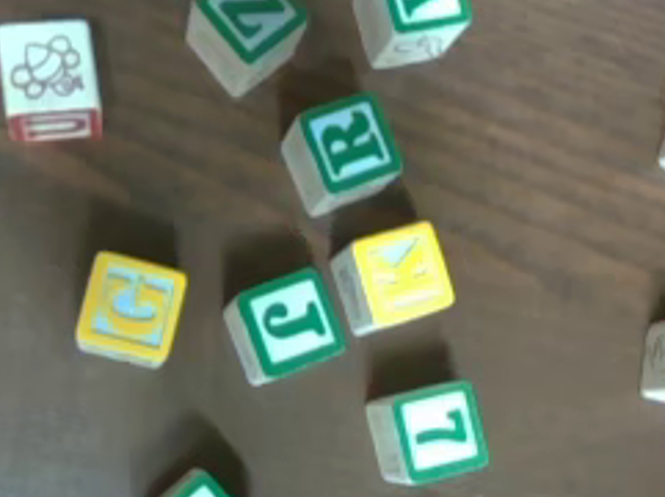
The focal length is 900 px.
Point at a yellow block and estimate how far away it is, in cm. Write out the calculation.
Location: (136, 291)
Edge pixels: (118, 358), (143, 264)
Apparent size = sqrt((143 - 118)^2 + (358 - 264)^2) = 97 px
True size: about 3.1 cm
Distance = focal length * true size / apparent size = 900 * 3.1 / 97 = 28.8 cm
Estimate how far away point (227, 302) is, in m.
0.323
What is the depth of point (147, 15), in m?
0.325
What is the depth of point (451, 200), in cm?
34.1
